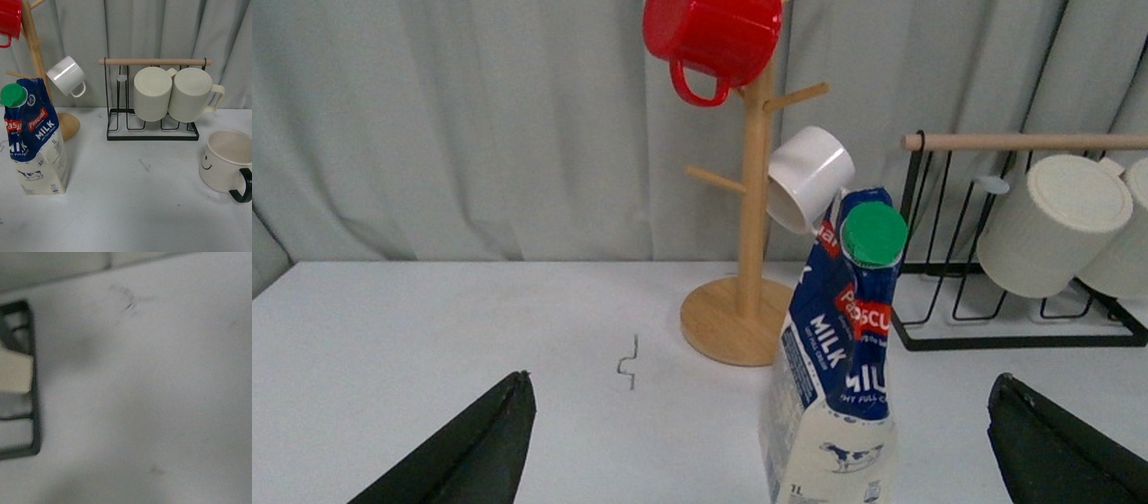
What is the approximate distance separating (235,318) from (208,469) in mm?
117

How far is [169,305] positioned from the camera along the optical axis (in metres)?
0.318

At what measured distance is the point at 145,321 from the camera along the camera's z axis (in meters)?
0.314

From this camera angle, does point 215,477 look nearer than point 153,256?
Yes

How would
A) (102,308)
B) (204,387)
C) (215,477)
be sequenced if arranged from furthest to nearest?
(102,308) → (204,387) → (215,477)

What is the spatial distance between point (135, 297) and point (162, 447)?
125 mm

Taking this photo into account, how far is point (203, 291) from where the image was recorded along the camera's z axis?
12.59 inches

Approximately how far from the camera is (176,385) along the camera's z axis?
288 millimetres

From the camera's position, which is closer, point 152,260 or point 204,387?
point 204,387

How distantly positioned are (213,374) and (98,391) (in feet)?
0.271

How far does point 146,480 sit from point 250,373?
4.10 inches

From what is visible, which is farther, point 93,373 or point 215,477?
point 93,373

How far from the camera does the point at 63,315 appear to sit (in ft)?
1.065

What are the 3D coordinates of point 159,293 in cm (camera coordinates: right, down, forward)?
(2.7, -6.7, 32.3)

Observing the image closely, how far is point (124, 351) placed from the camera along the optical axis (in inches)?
11.97

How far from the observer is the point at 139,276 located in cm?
33.3

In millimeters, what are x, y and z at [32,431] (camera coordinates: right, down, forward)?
(-67, 38, 283)

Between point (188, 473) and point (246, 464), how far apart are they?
3.7 centimetres

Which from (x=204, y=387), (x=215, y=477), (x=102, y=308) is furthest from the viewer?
(x=102, y=308)

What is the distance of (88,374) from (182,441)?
85mm

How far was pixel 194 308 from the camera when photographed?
31.4cm

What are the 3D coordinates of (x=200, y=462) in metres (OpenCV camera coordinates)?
(0.047, 0.054, 0.261)

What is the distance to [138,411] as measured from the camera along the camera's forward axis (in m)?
0.281
